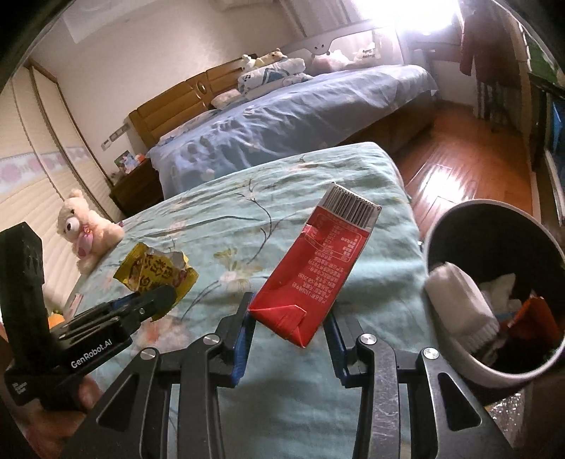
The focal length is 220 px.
[INFO] viewer distance to the round trash bin @ [445, 226]: 18.3 centimeters
[INFO] depth at the point at [326, 369]: 12.1 centimeters
[INFO] nearer to lens (the point at [244, 70] / the flattened red drink carton @ [318, 268]): the flattened red drink carton @ [318, 268]
[INFO] measured depth of the point at [223, 77]: 200.1 centimeters
[INFO] farther one between the point at [241, 183] and the point at [462, 312]: the point at [241, 183]
[INFO] the point at [184, 331] depth (from camera): 18.2 centimeters
